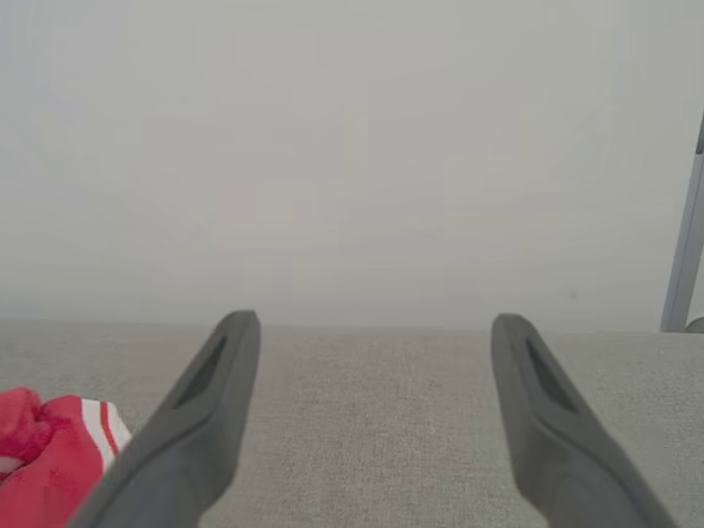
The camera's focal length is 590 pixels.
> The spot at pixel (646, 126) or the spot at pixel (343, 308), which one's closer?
the spot at pixel (646, 126)
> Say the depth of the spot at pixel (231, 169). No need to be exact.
roughly 56 cm
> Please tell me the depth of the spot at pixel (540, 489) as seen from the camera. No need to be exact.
roughly 8 cm
